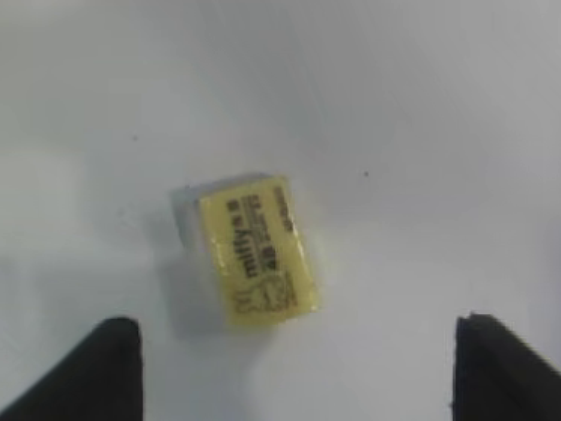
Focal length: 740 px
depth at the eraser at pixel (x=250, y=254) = 17 centimetres
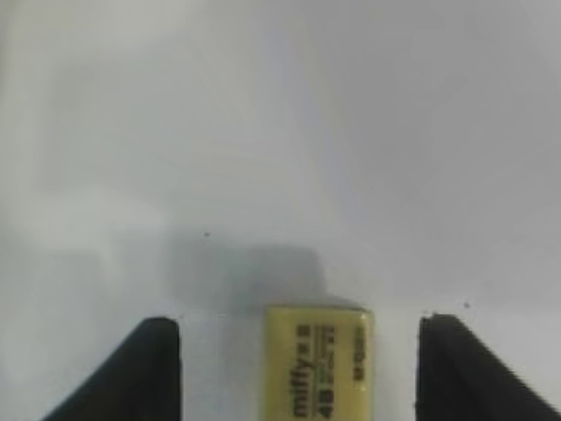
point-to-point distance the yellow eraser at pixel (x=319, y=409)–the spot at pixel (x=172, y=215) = 5 centimetres
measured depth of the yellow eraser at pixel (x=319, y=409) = 14 centimetres
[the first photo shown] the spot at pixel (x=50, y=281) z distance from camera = 18 centimetres
